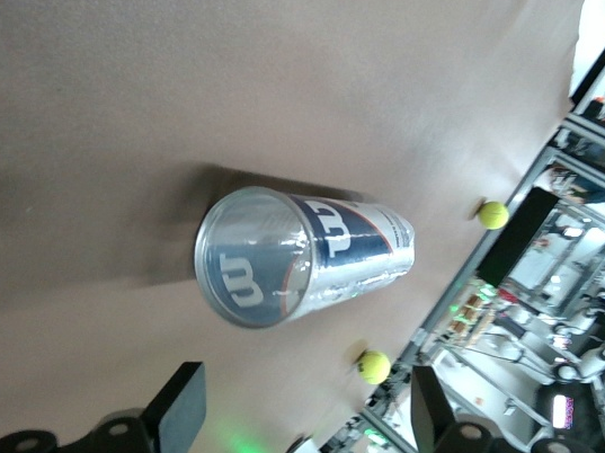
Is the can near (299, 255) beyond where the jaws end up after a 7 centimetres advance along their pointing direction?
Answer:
yes
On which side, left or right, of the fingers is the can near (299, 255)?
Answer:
Left.
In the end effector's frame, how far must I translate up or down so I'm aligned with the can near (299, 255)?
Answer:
4.1 centimetres up.
